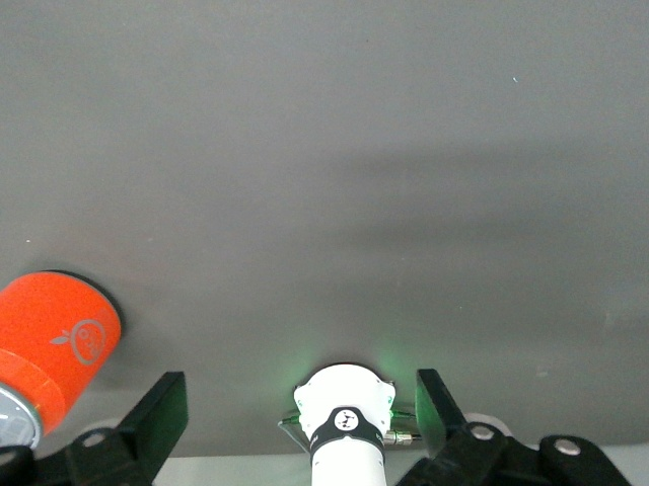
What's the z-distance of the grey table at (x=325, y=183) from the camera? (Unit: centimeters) That's 55.2 centimeters.
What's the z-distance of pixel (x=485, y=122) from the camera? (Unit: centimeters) That's 51.3 centimeters.
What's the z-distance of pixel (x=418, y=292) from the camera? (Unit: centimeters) That's 63.7 centimeters.
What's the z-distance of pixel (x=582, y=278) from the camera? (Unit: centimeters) That's 62.8 centimeters.
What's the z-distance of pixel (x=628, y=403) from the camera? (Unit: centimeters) That's 76.1 centimeters.
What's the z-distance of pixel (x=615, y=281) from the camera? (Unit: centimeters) That's 63.0 centimeters.
